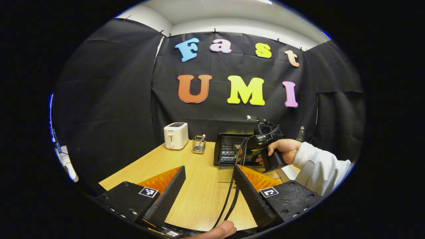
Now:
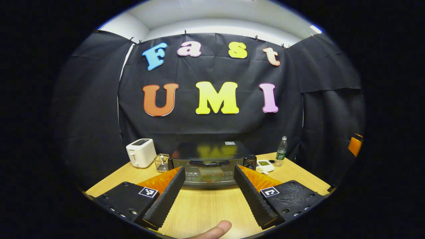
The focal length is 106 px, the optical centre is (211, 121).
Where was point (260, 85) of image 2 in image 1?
[283, 83]
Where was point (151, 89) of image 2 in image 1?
[186, 78]
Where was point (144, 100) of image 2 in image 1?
[179, 88]
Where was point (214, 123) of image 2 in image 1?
[242, 112]
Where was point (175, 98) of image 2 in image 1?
[209, 88]
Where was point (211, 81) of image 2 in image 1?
[241, 76]
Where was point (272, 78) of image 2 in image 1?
[293, 78]
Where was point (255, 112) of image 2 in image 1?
[278, 105]
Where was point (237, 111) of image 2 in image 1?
[263, 103]
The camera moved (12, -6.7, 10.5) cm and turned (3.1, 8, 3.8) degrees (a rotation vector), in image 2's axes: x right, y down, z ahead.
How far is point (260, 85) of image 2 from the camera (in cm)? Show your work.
Match in image 1: (283, 83)
Lens distortion: too large to triangulate
Estimated depth ≈ 78.1 cm
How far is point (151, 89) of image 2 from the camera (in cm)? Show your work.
Match in image 1: (186, 78)
Lens distortion: too large to triangulate
Estimated depth ≈ 72.8 cm
